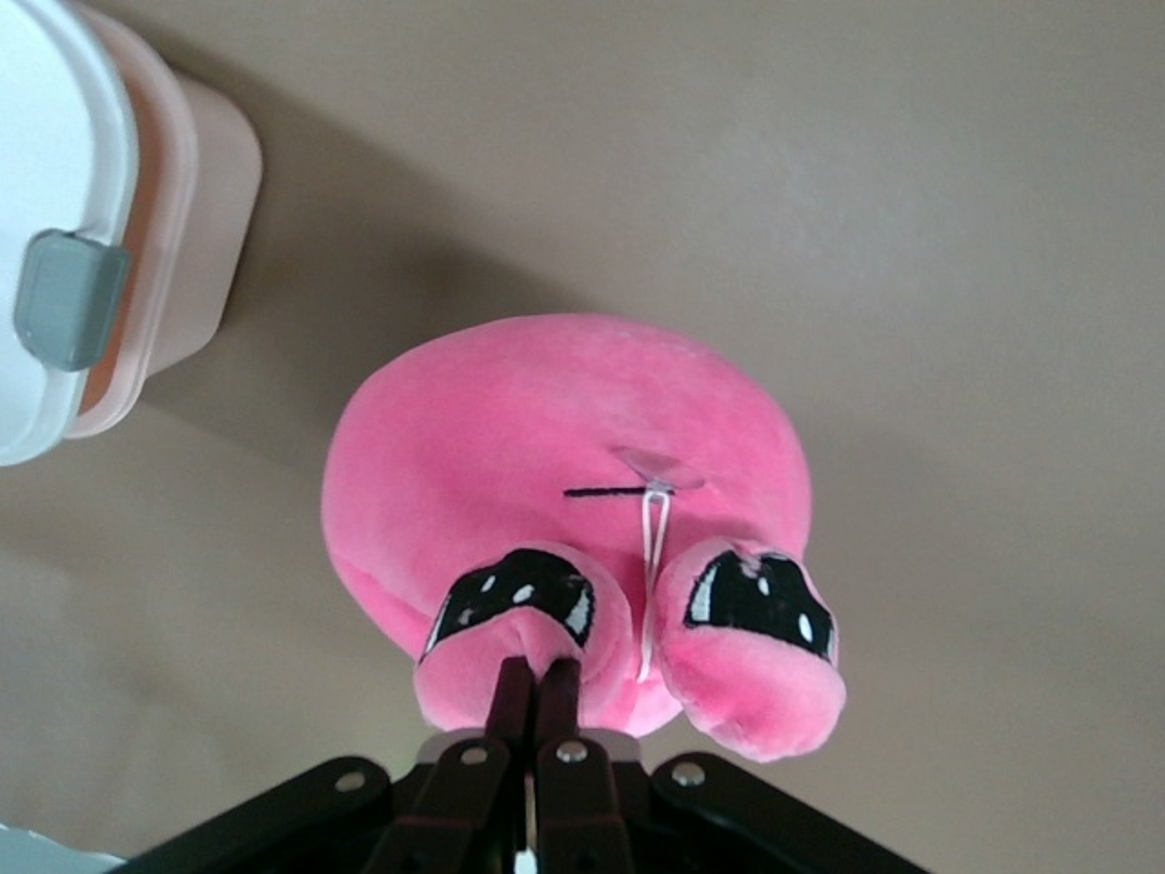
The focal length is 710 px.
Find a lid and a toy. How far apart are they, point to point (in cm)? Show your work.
Lid: at (66, 135), depth ≈ 31.4 cm
Toy: at (556, 487), depth ≈ 21.2 cm
Difference in the image plane ≈ 27.1 cm
Depth difference = 31.4 − 21.2 = 10.2 cm
Straight-line distance = √(difference in the image plane² + depth difference²) = √(27.1² + 10.2²) = 29.0 cm
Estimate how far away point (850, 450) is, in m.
0.538
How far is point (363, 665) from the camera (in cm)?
63.3
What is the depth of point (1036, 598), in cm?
56.8
